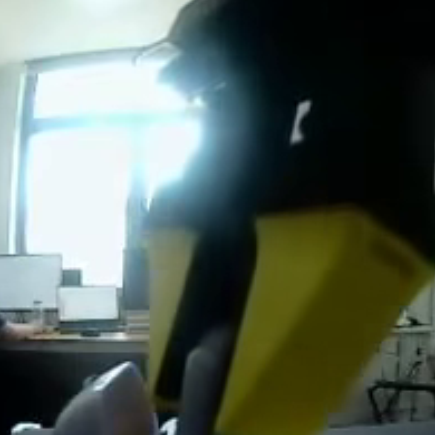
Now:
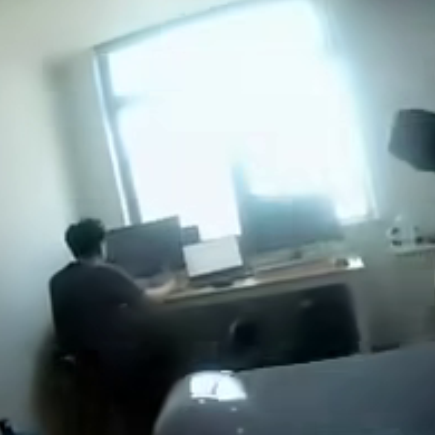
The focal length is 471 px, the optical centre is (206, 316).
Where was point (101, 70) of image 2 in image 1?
[27, 88]
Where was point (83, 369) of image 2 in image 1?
out of view
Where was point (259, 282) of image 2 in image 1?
[131, 338]
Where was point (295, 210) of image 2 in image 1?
hidden
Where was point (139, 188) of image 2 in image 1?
[29, 219]
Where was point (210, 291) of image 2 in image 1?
[77, 338]
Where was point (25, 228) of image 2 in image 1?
out of view
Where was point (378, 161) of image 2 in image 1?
hidden
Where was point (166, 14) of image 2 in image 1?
[104, 44]
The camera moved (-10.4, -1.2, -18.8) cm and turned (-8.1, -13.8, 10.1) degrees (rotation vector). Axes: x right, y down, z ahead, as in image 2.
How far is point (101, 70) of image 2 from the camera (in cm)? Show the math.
Match in image 1: (27, 88)
Lens distortion: too large to triangulate
Depth by eye: about 298.4 cm
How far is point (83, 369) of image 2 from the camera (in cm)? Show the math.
Match in image 1: out of view, so can't triangulate
Depth by eye: about 223.8 cm
